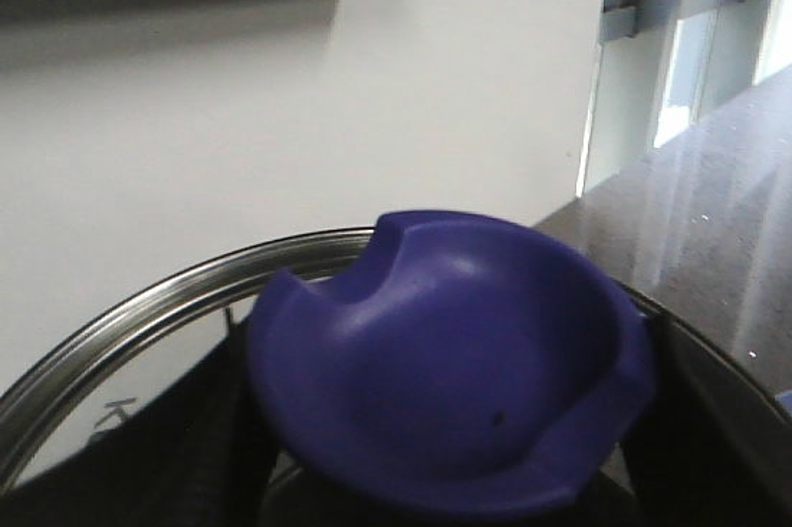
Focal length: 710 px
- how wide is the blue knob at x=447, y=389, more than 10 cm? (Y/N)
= N
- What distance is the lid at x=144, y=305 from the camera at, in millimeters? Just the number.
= 183
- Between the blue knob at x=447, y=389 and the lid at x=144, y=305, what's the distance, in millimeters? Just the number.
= 105
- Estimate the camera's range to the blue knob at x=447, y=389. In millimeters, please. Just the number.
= 114
